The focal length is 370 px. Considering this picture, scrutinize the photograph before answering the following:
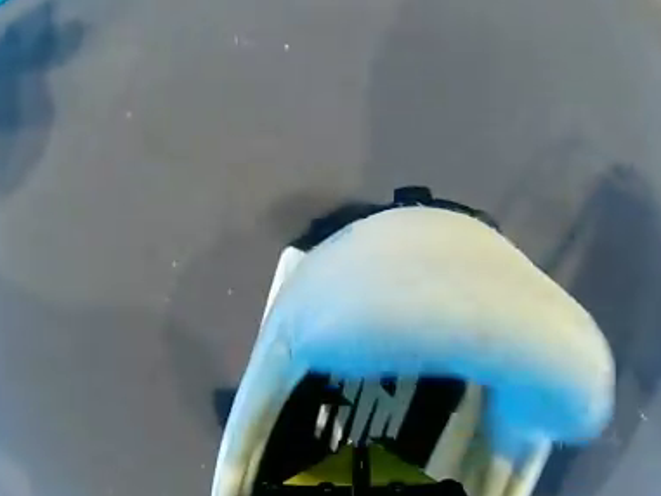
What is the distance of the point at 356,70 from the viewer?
0.158 metres

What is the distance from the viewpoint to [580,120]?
6.15 inches

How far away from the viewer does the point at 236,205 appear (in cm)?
15.3

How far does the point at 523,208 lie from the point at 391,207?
0.063 meters

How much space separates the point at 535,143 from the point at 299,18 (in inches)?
5.20

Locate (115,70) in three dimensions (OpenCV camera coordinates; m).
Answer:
(-0.119, -0.104, 0.160)

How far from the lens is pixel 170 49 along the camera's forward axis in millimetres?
160

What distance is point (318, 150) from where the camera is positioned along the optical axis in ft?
0.507

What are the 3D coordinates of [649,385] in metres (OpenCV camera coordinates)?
(0.191, 0.073, 0.145)

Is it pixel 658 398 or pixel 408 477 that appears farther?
pixel 658 398

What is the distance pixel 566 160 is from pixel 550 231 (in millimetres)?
40

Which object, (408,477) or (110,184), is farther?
(110,184)

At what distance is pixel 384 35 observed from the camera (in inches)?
6.27

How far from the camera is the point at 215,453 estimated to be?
0.145 m

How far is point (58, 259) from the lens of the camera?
0.153 metres

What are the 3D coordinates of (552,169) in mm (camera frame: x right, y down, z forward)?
(107, -44, 154)

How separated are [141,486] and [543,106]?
0.289m

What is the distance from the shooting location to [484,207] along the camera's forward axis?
15.2 cm

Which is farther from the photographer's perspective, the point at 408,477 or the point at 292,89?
the point at 292,89

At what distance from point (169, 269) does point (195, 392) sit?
2.21 inches

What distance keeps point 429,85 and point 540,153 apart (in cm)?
6.3
